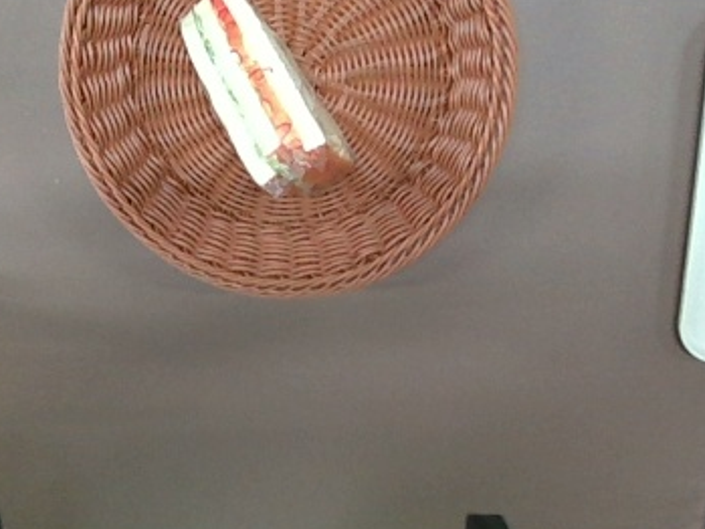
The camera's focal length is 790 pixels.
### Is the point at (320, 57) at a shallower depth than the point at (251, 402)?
Yep.

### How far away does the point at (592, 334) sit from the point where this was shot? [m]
0.621 m.

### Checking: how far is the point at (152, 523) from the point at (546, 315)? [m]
0.377 m.

